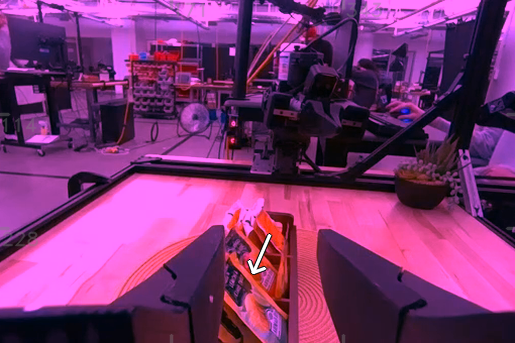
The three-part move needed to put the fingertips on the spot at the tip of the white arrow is 0.003 metres to the left, 0.141 metres down and 0.183 metres forward.
